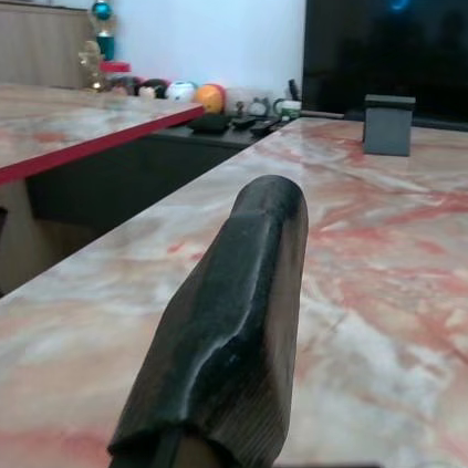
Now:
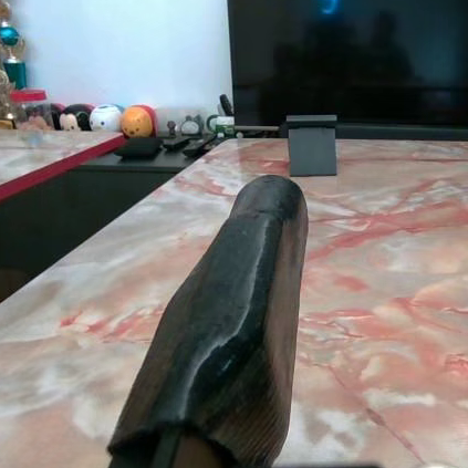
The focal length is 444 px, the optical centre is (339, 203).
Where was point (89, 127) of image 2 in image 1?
[165, 100]
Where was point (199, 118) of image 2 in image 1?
[266, 101]
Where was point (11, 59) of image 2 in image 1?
[103, 32]
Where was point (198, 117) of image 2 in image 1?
[265, 100]
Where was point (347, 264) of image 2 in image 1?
[425, 232]
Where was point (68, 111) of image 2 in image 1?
[147, 84]
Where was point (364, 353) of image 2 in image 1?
[447, 305]
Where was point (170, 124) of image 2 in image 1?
[239, 104]
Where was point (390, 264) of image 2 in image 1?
[466, 236]
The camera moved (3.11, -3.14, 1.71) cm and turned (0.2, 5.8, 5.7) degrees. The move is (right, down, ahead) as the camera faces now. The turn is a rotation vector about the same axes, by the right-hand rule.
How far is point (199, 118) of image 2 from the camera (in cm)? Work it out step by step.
In image 1: (266, 101)
Lens distortion: small
Without the rotation = (266, 101) rotated by (-0.2, -5.8, -5.7) degrees = (209, 110)
Disparity in x = 209 − 199 = 10 px
Pixels from centre = 209 − 339 = -130 px
Depth = (focal length × move right − pixels from centre × move ahead) ÷ disparity = (444 × 3.11 − (-130) × 1.71) ÷ 10 = (1380.84 − (-222.3)) ÷ 10 = 1603.14 ÷ 10 = 160.3 cm
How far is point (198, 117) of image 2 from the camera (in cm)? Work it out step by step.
In image 1: (265, 100)
Lens distortion: small
Without the rotation = (265, 100) rotated by (-0.2, -5.8, -5.7) degrees = (208, 110)
Disparity in x = 208 − 198 = 10 px
Pixels from centre = 208 − 339 = -131 px
Depth = (focal length × move right − pixels from centre × move ahead) ÷ disparity = (444 × 3.11 − (-131) × 1.71) ÷ 10 = (1380.84 − (-224.01)) ÷ 10 = 1604.85 ÷ 10 = 160.5 cm
